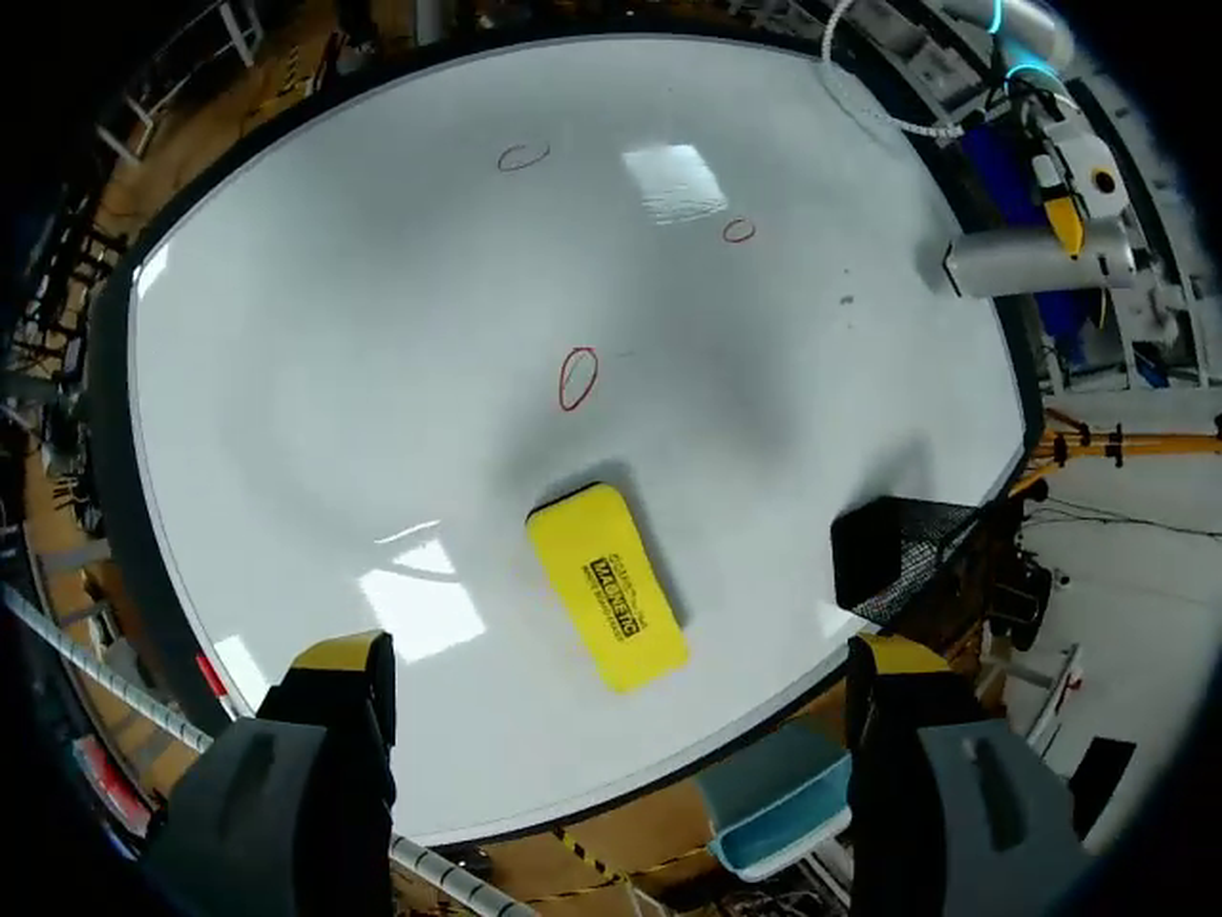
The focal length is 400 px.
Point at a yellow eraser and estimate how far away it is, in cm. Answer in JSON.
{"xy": [583, 535], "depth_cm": 18.7}
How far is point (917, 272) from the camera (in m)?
0.277
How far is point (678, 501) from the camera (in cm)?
22.6
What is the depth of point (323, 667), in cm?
6.1
